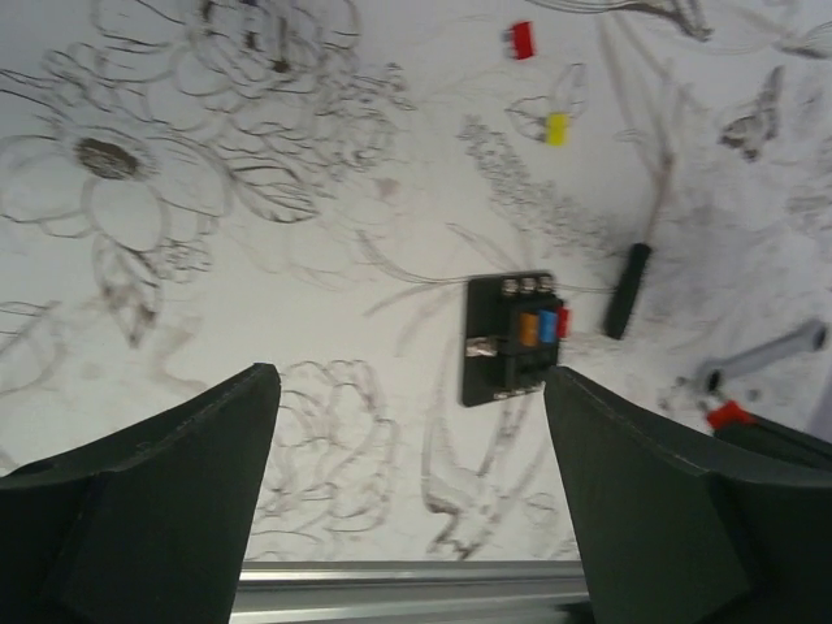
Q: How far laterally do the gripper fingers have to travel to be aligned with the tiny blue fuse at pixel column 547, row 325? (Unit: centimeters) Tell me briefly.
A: Best guess: 8.9 centimeters to the right.
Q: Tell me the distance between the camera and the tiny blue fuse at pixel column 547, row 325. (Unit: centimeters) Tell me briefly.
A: Around 31.9 centimeters.
